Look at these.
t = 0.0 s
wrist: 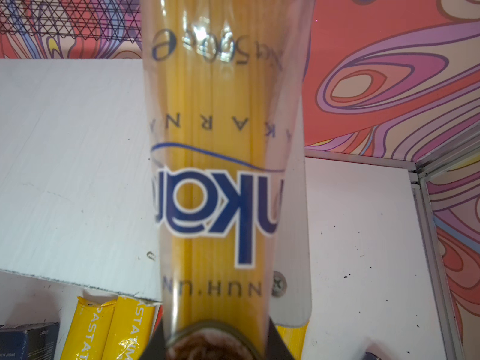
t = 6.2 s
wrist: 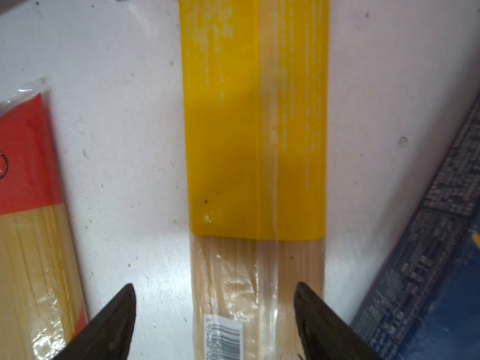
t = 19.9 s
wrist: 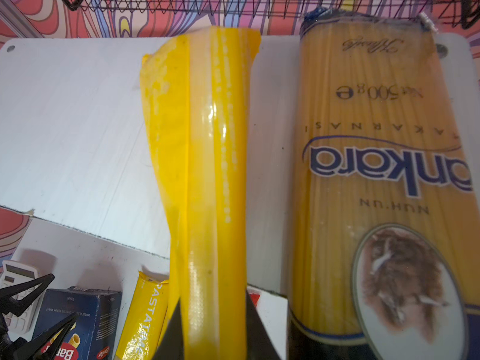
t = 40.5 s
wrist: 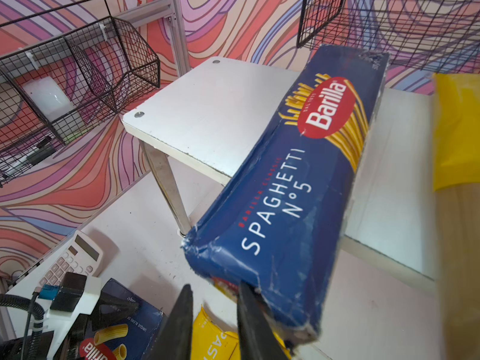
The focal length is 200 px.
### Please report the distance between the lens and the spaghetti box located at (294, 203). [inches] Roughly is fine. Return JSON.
{"estimate_in": 4}

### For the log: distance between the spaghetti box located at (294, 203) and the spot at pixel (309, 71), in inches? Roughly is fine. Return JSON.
{"estimate_in": 5}

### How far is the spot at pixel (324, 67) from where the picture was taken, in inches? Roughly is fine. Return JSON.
{"estimate_in": 8}

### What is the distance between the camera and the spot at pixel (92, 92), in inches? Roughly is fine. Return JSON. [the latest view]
{"estimate_in": 18}

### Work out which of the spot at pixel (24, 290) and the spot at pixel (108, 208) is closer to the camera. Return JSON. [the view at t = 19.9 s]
{"estimate": "spot at pixel (108, 208)"}

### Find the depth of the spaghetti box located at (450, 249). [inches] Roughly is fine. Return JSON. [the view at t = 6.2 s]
{"estimate_in": 4}

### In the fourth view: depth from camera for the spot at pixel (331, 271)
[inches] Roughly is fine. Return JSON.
{"estimate_in": 4}

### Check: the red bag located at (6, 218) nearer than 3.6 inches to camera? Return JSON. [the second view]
{"estimate": false}

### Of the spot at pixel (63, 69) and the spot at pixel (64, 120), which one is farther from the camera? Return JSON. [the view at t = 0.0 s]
{"estimate": "spot at pixel (63, 69)"}

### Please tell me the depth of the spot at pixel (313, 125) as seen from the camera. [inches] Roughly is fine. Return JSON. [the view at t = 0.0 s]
{"estimate_in": 20}

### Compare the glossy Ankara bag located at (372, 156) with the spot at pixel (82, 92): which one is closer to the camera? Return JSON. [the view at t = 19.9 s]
{"estimate": "glossy Ankara bag located at (372, 156)"}

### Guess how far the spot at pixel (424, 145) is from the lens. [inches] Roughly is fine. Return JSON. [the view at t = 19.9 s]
{"estimate_in": 5}

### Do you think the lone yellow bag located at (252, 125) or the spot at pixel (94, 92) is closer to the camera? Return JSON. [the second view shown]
{"estimate": "lone yellow bag located at (252, 125)"}

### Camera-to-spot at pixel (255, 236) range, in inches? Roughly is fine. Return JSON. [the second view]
{"estimate_in": 5}

